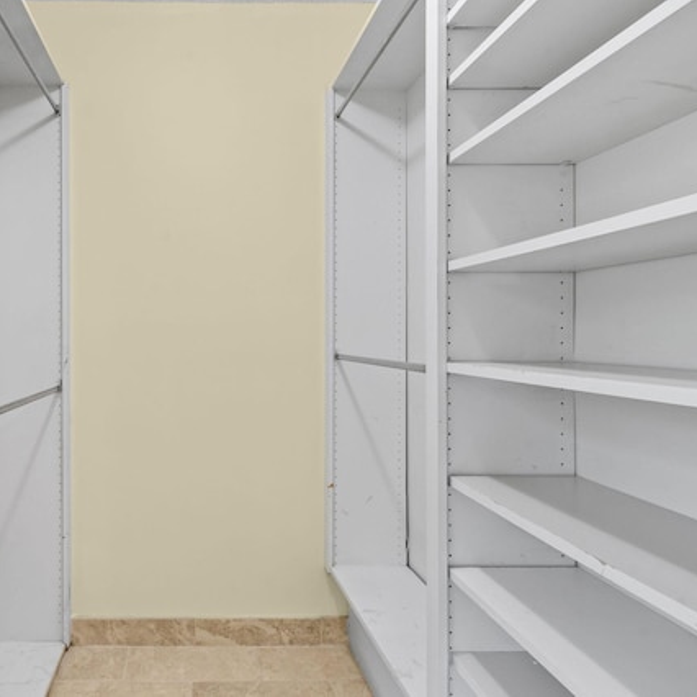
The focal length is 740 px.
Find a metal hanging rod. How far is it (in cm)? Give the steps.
Position in the image: (383, 362)
Edges: (334, 355), (426, 368)
Size in pixels = √((426 − 334)² + (368 − 355)²) = 93 px
Real size ≈ 28.0 cm
Depth = focal length × real size / size in pixels = 740 × 28.0 / 93 = 222.8 cm
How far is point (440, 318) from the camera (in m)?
1.788
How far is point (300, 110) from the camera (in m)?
2.789
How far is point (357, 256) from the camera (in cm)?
277.9
